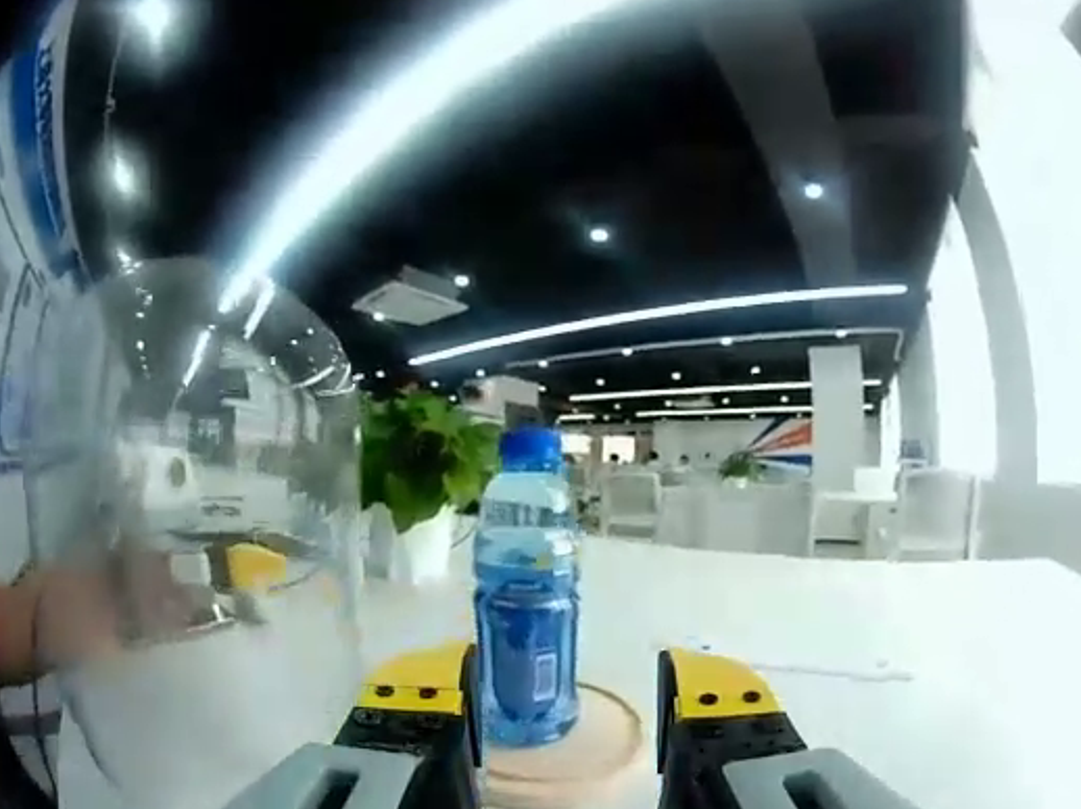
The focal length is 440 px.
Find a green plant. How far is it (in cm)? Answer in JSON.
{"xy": [430, 459], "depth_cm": 61.3}
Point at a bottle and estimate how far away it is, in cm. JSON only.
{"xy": [526, 605], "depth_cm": 24.3}
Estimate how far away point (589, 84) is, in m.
1.79
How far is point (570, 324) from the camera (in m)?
4.59
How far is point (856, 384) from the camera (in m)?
4.37
